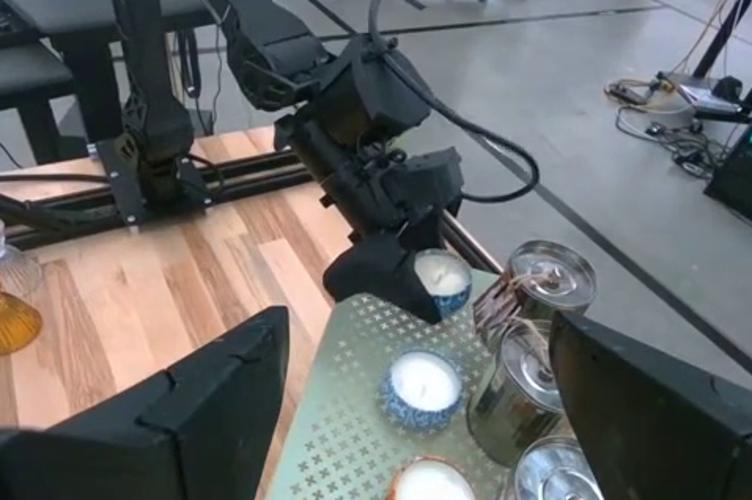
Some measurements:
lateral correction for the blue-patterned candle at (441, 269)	right
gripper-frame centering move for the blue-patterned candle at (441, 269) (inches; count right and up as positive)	[1.9, -5.0]
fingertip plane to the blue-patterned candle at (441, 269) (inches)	12.7
